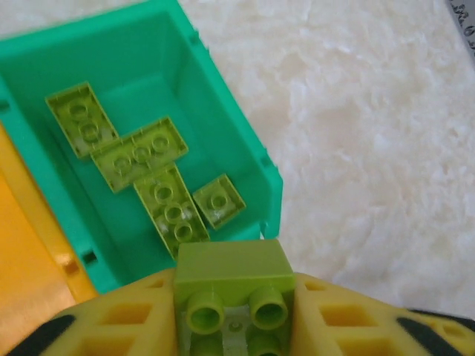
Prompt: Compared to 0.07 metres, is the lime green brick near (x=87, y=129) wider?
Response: No

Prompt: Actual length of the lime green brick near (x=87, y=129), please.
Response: About 0.046 metres

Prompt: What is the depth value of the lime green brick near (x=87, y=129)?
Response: About 0.209 metres

